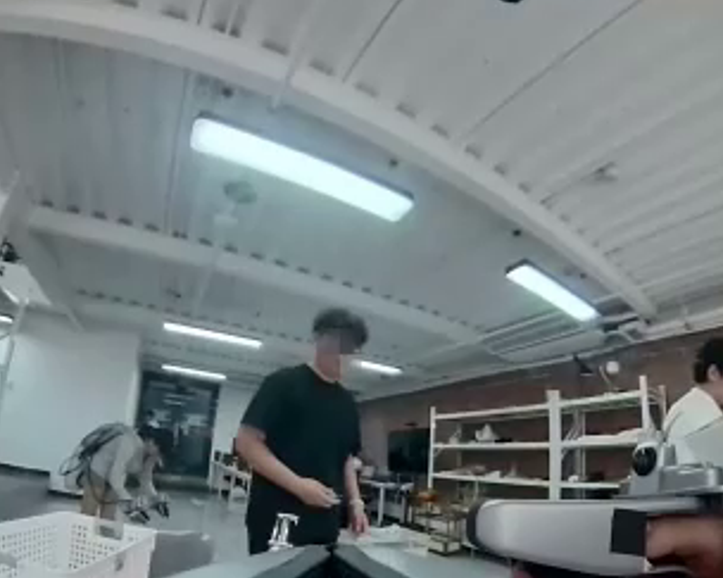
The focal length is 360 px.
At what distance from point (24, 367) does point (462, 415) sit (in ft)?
22.485

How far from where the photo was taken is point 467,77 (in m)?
1.783

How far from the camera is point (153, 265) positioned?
364.9cm

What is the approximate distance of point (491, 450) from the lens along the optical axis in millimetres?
4542

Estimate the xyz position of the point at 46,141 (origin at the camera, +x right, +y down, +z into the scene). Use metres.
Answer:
(-2.160, -1.163, 2.015)

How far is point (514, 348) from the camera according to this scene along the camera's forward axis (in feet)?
14.881

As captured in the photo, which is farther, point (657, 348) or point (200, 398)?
point (200, 398)

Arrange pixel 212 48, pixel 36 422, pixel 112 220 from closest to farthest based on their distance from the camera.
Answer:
pixel 212 48 → pixel 112 220 → pixel 36 422

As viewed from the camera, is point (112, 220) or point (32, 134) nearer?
point (32, 134)

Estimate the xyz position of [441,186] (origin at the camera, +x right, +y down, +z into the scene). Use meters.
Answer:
(0.553, -0.720, 2.537)

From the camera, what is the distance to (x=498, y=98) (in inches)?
73.84

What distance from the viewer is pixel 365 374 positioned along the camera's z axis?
5718mm

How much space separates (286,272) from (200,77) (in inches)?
82.82

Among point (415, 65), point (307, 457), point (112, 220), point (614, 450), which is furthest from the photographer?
point (614, 450)

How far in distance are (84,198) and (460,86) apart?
9.636 ft

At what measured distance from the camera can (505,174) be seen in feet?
7.785

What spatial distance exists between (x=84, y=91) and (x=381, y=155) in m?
1.856

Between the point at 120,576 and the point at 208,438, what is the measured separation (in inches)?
214.85

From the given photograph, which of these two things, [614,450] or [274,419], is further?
[614,450]

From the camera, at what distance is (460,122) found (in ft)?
6.711

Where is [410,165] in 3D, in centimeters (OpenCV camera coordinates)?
(31.9, -81.3, 237.9)

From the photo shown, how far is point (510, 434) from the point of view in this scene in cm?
444.9

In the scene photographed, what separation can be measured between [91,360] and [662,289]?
7843 mm
